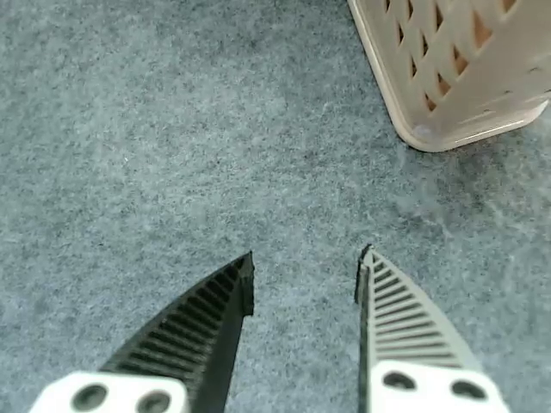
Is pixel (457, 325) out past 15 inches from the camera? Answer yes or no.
no
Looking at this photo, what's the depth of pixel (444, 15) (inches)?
4.5 inches
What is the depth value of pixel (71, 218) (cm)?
18.7 centimeters
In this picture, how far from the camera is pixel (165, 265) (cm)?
17.9 centimeters
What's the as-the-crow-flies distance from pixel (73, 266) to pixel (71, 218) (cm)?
2.3 centimeters
